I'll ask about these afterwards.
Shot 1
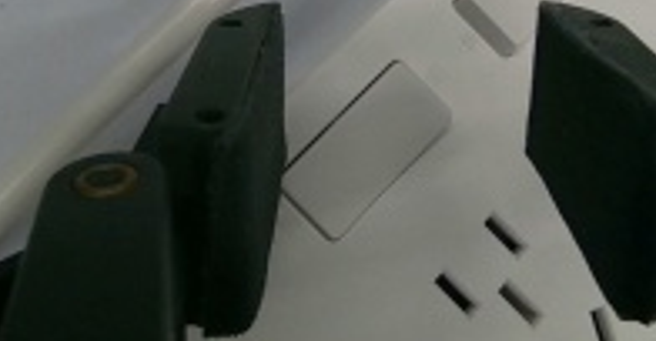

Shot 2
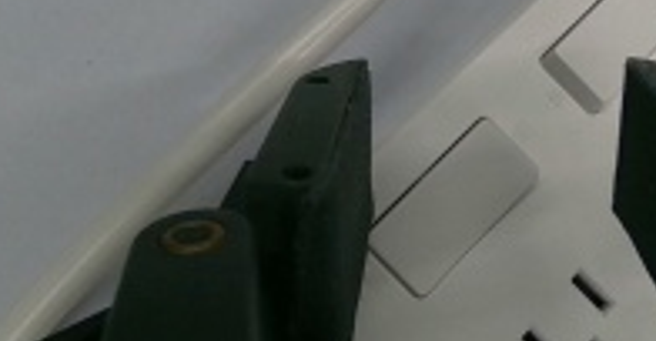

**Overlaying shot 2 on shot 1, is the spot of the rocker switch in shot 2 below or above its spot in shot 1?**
below

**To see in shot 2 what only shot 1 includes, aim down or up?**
down

